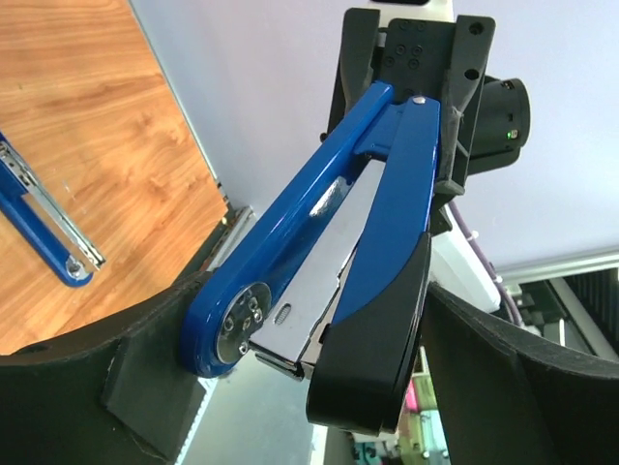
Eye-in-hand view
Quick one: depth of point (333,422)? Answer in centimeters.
10 centimeters
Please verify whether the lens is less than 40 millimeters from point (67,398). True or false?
False
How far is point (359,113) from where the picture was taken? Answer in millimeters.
166 millimeters
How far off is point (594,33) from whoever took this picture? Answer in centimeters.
58 centimeters
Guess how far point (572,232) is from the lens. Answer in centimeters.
76 centimeters
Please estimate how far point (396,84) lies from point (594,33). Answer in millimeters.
572 millimeters
